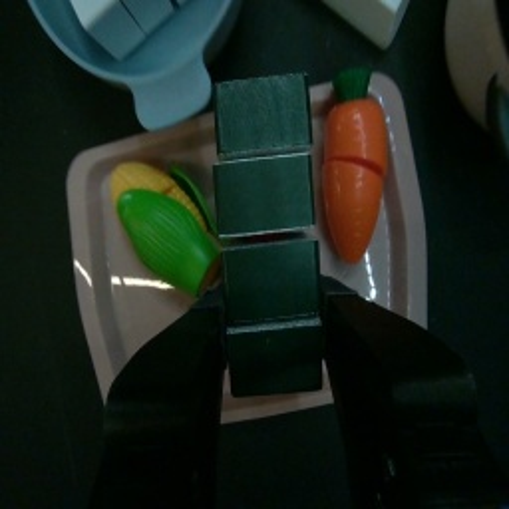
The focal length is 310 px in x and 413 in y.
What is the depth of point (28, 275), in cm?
21.8
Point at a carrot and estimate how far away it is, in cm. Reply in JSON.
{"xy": [356, 152], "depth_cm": 16.9}
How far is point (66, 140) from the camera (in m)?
0.211
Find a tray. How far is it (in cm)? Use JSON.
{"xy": [122, 307], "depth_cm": 21.4}
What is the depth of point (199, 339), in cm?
9.2
